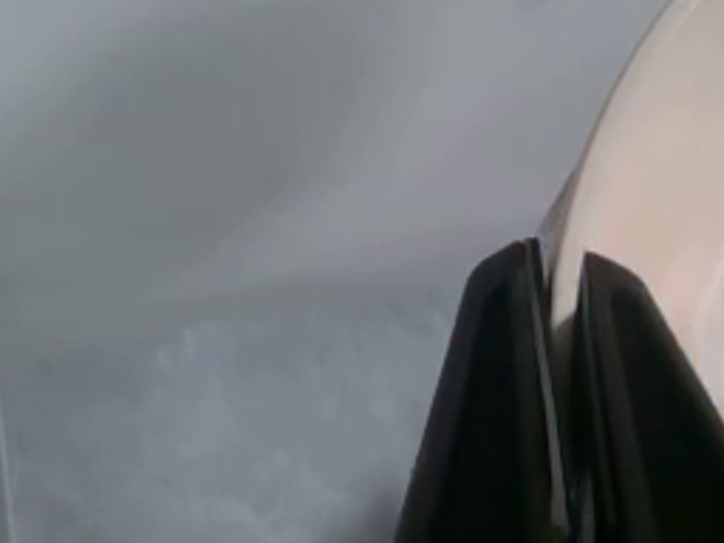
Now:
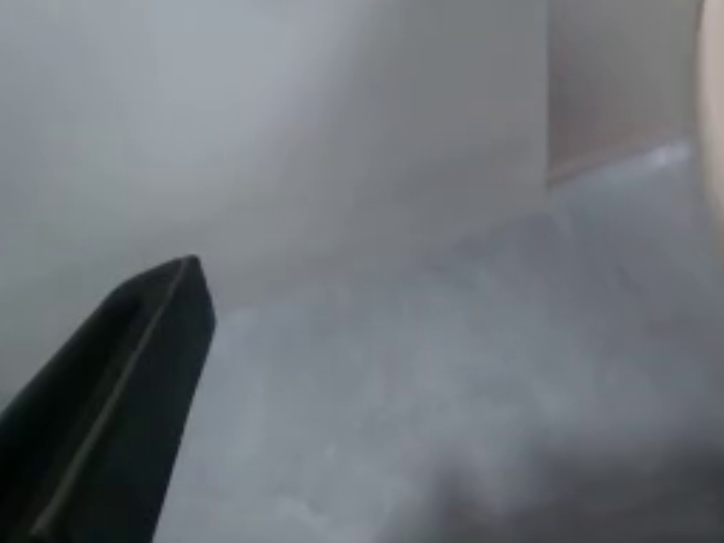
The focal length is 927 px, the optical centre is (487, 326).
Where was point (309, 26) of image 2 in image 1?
[433, 109]
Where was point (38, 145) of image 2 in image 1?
[186, 162]
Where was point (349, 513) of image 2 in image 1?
[290, 518]
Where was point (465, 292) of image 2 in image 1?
[421, 332]
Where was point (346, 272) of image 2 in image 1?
[324, 299]
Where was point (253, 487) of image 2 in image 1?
[202, 484]
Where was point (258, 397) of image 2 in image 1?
[219, 400]
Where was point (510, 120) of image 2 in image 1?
[524, 196]
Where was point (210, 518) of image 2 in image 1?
[156, 509]
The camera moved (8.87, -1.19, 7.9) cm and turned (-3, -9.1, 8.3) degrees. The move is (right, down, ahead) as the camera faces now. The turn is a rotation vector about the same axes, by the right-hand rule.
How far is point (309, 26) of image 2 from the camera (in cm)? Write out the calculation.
Same point in image 1: (433, 109)
Lens distortion: small
Corrected for the turn = (433, 109) rotated by (3, 9.1, -8.3) degrees = (546, 57)
Shift in x = 546 - 309 = 237 px
Pixels from centre = 546 - 487 = 59 px
Depth = (focal length * move right - pixels from centre * move ahead) / shift = (927 * 8.87 - 59 * 7.9) / 237 = (8222.49 - 466.1) / 237 = 7756.39 / 237 = 32.7 cm
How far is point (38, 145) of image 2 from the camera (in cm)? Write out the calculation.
Same point in image 1: (186, 162)
Lens distortion: small
Corrected for the turn = (186, 162) rotated by (3, 9.1, -8.3) degrees = (317, 153)
Shift in x = 317 - 38 = 279 px
Pixels from centre = 317 - 487 = -170 px
Depth = (focal length * move right - pixels from centre * move ahead) / shift = (927 * 8.87 - (-170) * 7.9) / 279 = (8222.49 - (-1343)) / 279 = 9565.49 / 279 = 34.3 cm
